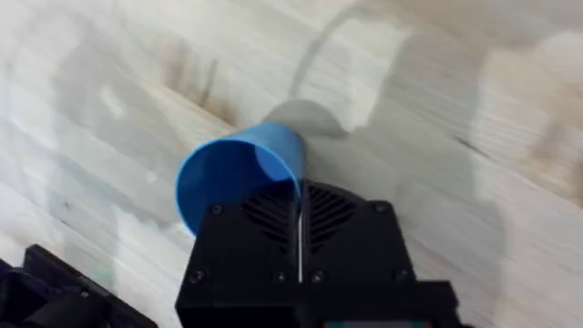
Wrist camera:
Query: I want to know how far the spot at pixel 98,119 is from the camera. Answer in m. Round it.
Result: 0.35 m.
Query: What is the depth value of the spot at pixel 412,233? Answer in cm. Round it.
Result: It's about 29 cm away.
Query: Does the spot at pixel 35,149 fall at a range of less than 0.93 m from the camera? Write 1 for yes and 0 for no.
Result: 1
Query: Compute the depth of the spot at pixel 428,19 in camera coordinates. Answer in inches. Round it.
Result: The spot at pixel 428,19 sits about 9 in away.
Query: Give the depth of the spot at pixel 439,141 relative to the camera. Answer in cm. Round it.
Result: 26 cm from the camera.
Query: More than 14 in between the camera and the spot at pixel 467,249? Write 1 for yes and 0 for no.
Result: 0
